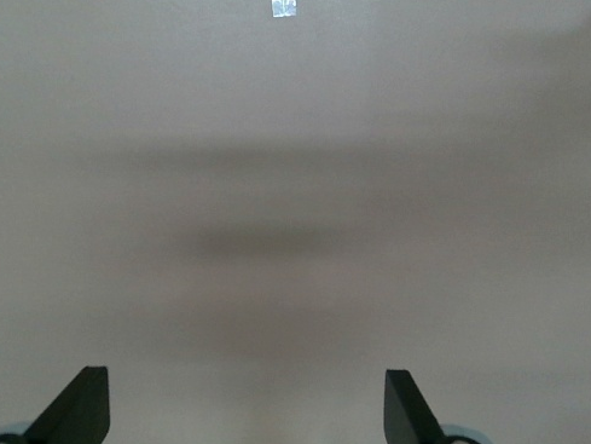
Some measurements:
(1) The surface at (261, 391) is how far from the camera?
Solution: It's about 61.9 cm away.
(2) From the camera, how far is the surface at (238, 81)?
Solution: 48.9 cm or so.
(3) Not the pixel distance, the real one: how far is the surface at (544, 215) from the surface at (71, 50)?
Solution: That's roughly 56.0 cm.
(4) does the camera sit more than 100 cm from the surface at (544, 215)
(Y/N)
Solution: N
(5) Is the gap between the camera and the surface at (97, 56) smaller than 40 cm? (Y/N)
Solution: N
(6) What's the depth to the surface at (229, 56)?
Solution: The camera is 48.0 cm from the surface at (229, 56).
